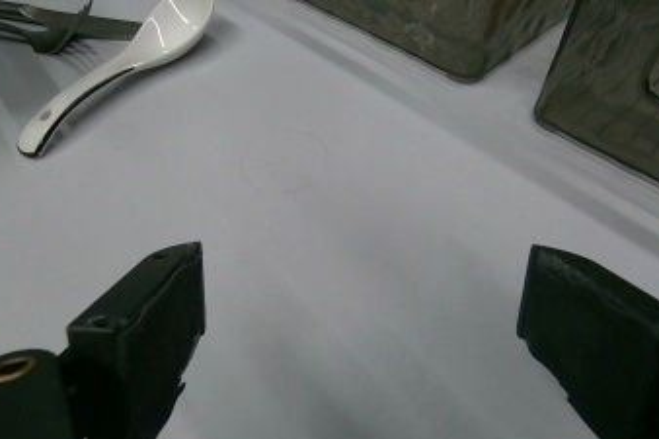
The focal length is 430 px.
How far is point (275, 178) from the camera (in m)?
0.183
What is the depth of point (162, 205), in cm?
18.0
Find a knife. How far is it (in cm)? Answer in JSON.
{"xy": [100, 28], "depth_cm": 26.7}
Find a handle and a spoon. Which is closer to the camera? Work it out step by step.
Handle: at (36, 133), depth ≈ 20.2 cm
Spoon: at (172, 30), depth ≈ 24.4 cm
Comparison: 20.2 < 24.4
Closer: handle
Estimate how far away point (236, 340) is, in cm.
14.1
